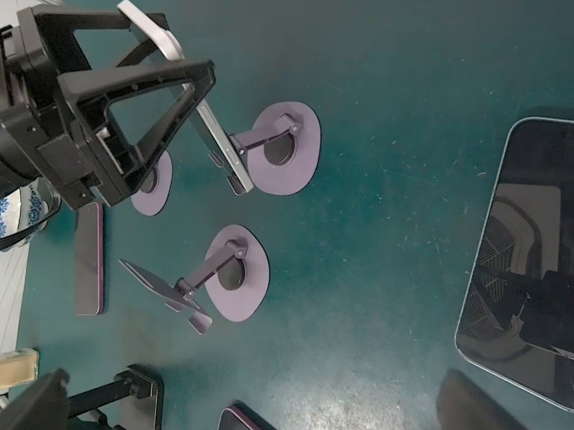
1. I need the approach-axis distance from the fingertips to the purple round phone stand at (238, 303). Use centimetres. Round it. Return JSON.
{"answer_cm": 22}
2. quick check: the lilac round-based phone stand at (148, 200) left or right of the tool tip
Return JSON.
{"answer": "left"}
